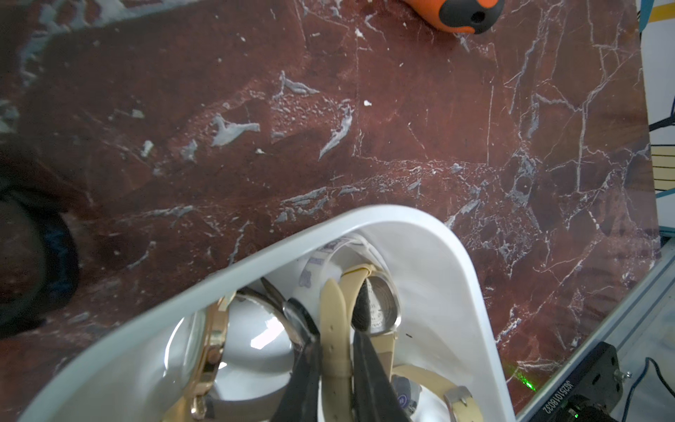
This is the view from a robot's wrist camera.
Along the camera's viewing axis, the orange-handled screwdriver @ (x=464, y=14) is 15 cm out.
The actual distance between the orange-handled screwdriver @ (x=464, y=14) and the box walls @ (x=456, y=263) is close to 15 cm.
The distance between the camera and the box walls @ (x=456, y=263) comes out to 10 cm.
